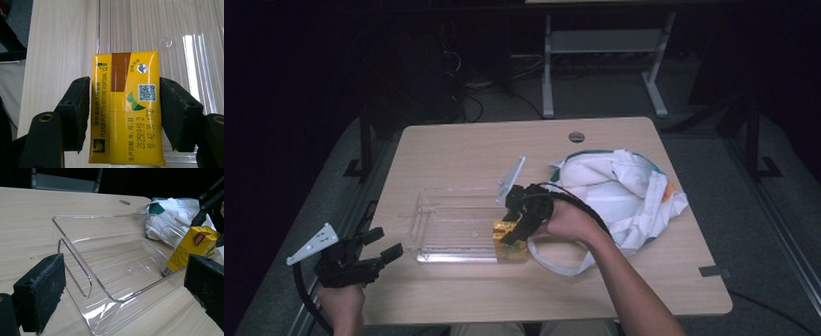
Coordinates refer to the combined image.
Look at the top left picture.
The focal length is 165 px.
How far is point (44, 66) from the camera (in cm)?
23.4
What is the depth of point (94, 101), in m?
0.077
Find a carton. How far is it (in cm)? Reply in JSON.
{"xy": [125, 100], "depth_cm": 7.4}
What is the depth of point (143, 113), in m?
0.072
